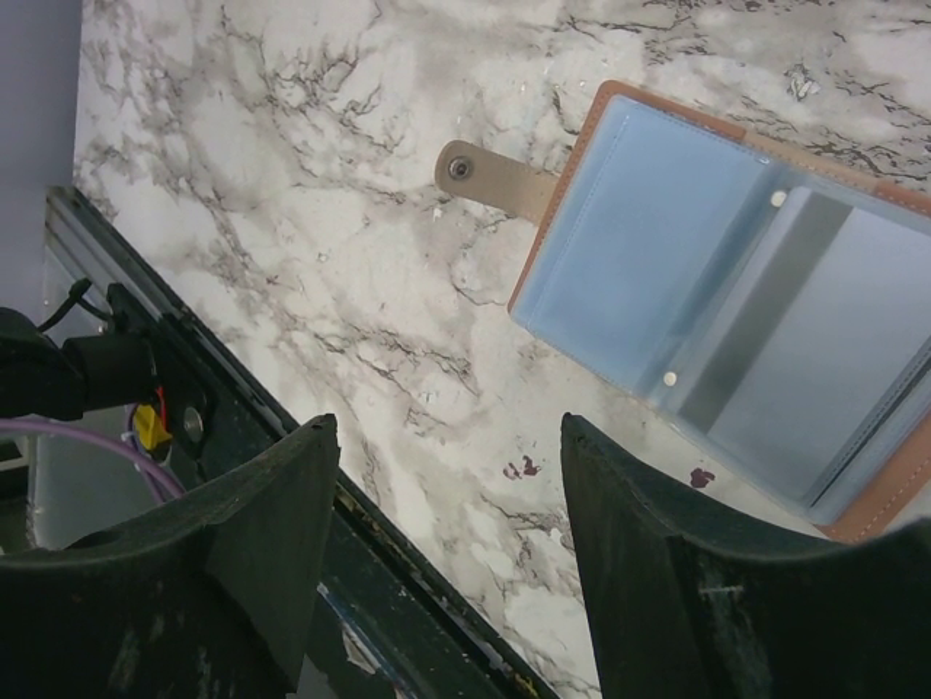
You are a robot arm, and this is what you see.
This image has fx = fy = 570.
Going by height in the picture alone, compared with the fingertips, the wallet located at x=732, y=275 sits higher.
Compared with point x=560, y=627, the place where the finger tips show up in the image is higher.
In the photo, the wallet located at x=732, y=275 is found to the right of the gripper.
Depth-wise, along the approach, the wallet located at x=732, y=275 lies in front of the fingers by 6.3cm.
